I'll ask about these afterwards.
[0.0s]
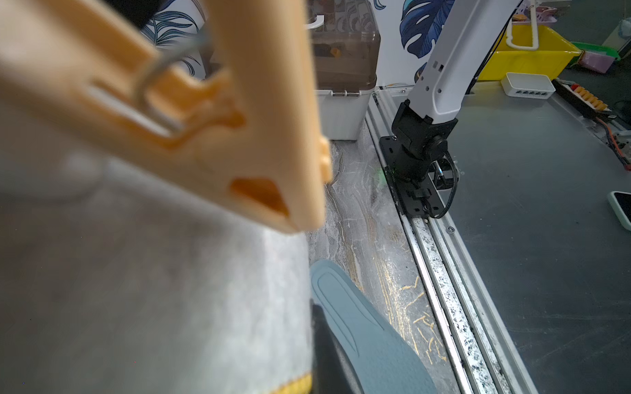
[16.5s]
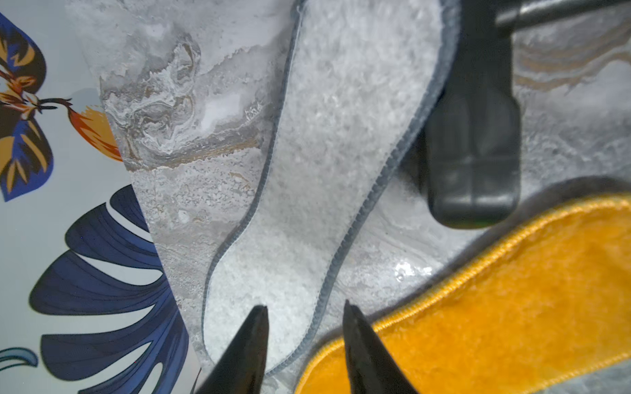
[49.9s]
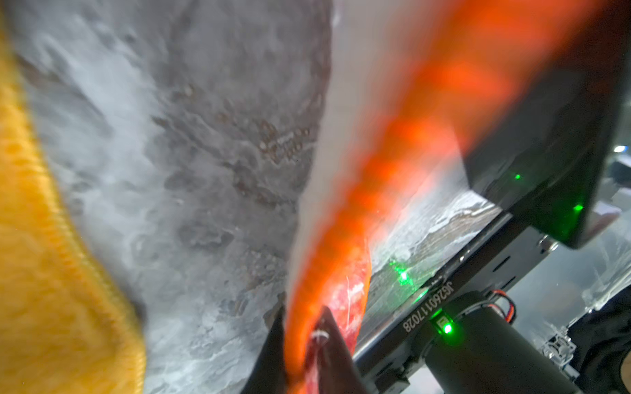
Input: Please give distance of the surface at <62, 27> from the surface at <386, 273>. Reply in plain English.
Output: It's about 15.4 cm.
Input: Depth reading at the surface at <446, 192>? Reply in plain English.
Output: Estimated at 12.3 cm.
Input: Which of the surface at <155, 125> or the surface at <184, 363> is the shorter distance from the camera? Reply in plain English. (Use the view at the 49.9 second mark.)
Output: It's the surface at <155, 125>.
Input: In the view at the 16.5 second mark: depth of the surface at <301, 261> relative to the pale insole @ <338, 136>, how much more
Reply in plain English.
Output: Around 2.9 cm, I think.
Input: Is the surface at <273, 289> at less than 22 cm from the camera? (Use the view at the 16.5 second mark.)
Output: yes
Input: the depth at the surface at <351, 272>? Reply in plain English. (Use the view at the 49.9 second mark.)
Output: I'd estimate 11.2 cm.
